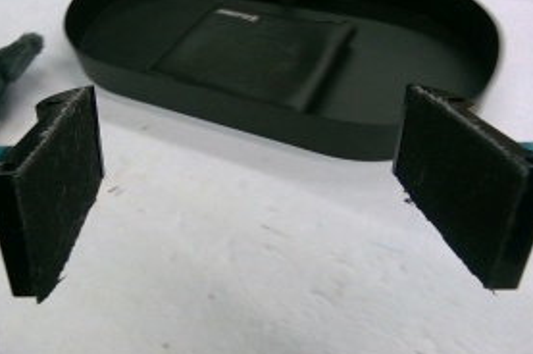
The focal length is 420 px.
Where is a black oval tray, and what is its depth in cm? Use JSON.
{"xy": [276, 45], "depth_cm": 27.7}
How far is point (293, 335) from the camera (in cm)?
17.2
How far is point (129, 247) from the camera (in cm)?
21.0
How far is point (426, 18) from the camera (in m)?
0.293
